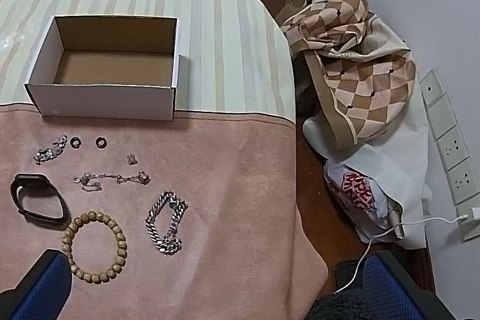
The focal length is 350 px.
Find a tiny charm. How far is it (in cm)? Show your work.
Position in the image: (169, 243)
Edges: (160, 251), (170, 191)
Size in pixels = √((170 - 160)² + (251 - 191)²) = 61 px
Real size ≈ 6.8 cm
Depth = focal length · real size / size in pixels = 350 · 6.8 / 61 = 39.0 cm
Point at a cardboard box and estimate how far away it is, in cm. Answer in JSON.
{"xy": [94, 66], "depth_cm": 45.8}
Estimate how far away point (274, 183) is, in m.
0.417
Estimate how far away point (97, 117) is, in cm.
42.4
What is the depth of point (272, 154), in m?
0.435
